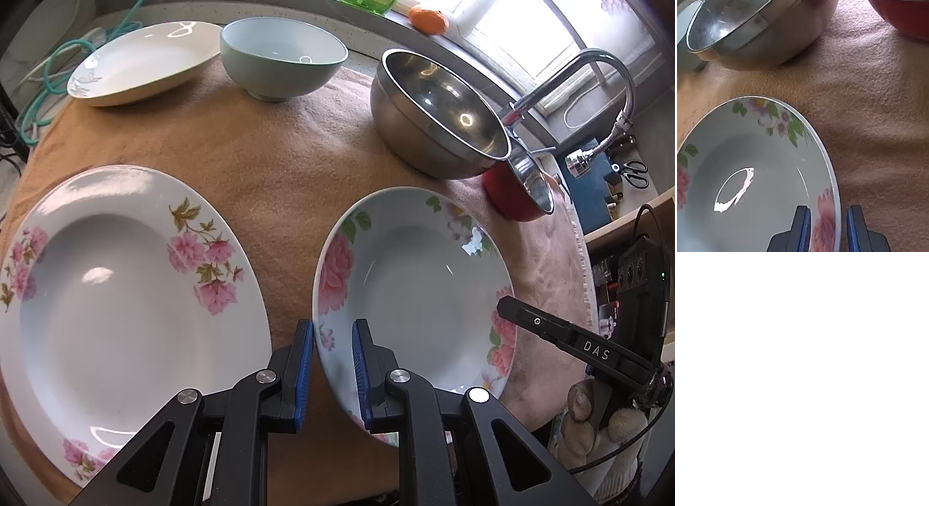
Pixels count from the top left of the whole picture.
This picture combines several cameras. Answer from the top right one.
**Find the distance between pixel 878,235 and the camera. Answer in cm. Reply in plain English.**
The scene depth at pixel 878,235 is 9 cm.

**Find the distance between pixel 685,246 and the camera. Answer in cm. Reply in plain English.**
The scene depth at pixel 685,246 is 18 cm.

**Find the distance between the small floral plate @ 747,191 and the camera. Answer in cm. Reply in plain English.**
The scene depth at the small floral plate @ 747,191 is 18 cm.

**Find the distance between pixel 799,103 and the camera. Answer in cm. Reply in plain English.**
The scene depth at pixel 799,103 is 19 cm.

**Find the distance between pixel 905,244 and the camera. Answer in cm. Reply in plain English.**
The scene depth at pixel 905,244 is 12 cm.

